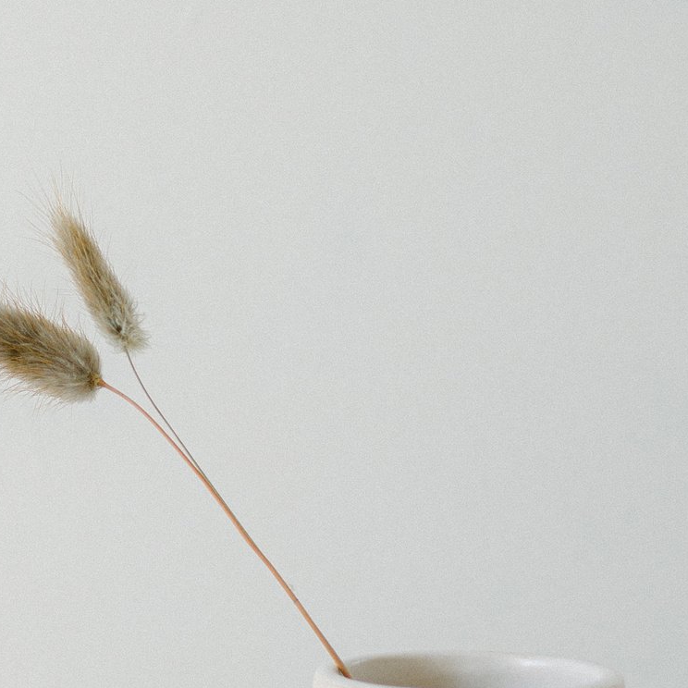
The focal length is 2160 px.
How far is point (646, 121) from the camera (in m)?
0.61
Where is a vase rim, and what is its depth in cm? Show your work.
Location: (471, 675)
Edges: (319, 672), (620, 677)
Span in the image = sqrt((620 - 319)^2 + (677 - 672)^2) = 301 px
Real span ≈ 6.1 cm
Depth = focal length * real span / span in the image = 2160 * 6.1 / 301 = 43.8 cm
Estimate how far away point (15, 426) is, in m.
0.63
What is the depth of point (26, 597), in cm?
63.2
